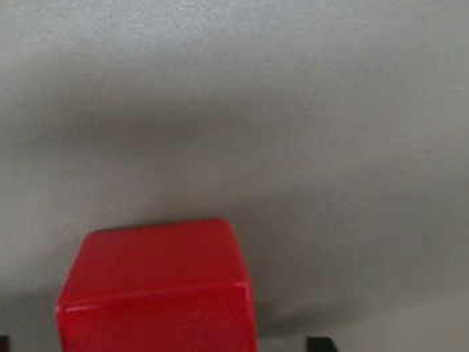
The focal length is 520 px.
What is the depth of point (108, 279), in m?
0.142
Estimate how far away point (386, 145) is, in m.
0.172
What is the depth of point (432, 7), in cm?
16.3
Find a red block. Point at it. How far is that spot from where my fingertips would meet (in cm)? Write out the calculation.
Where the fingertips would meet: pixel (158, 350), depth ≈ 16.4 cm
Red block: pixel (155, 316), depth ≈ 13.3 cm
Forward = object depth − fingertip depth = 13.3 − 16.4 = -3.1 cm
Right of the fingertips ≈ 0.1 cm
Down from the fingertips ≈ -2.1 cm
Distance = √(forward² + right² + down²) = √((-3.1)² + 0.1² + (-2.1)²) = 3.7 cm
